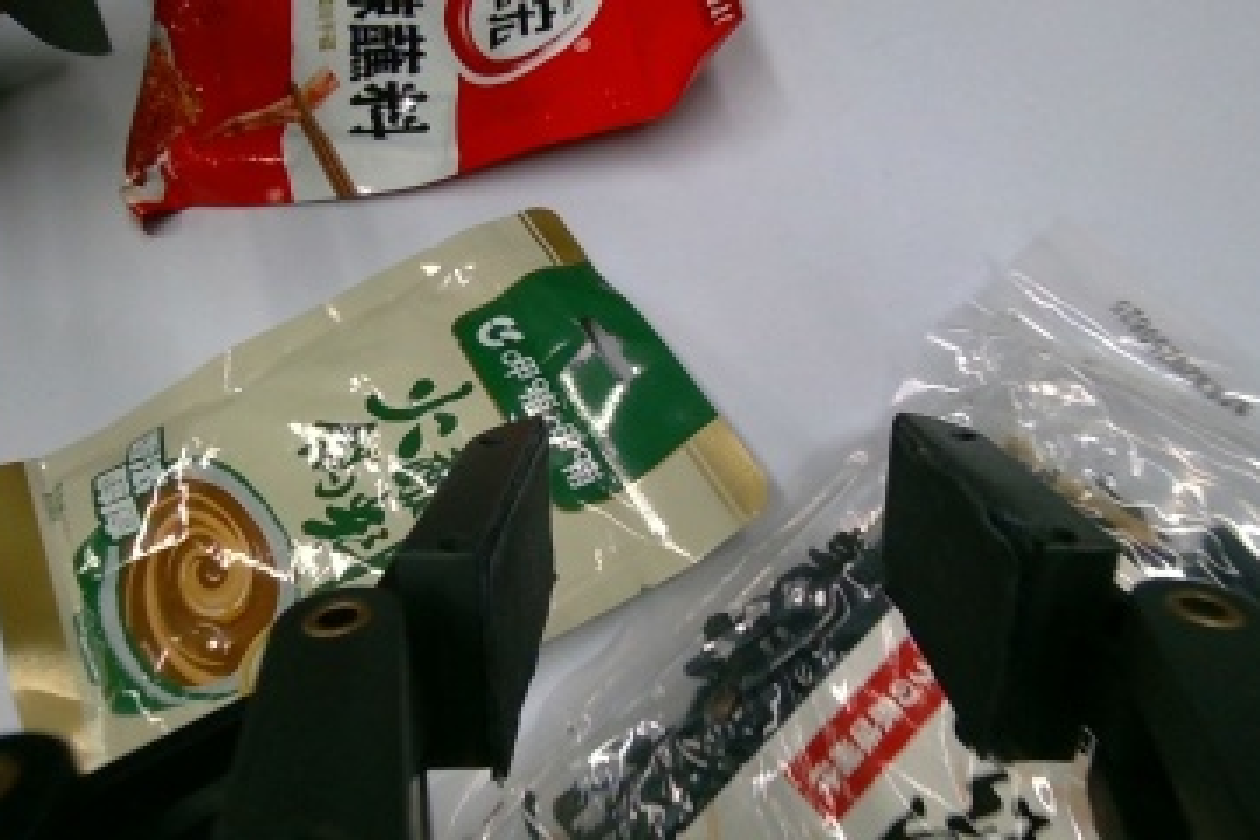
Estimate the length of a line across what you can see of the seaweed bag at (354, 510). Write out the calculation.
Physical span ≈ 18.9 cm
Edge pixels: (10, 683), (668, 354)
Apparent span = sqrt((668 - 10)^2 + (683 - 354)^2) = 736 px
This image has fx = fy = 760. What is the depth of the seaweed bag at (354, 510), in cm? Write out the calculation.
Distance = focal length * physical span / apparent span = 760 * 18.9 / 736 = 19.5 cm
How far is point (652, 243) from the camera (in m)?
0.237
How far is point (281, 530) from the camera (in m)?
0.199
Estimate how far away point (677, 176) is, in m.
0.247
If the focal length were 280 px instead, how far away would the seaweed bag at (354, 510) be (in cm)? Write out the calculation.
Distance = focal length * physical span / apparent span = 280 * 18.9 / 736 = 7.2 cm
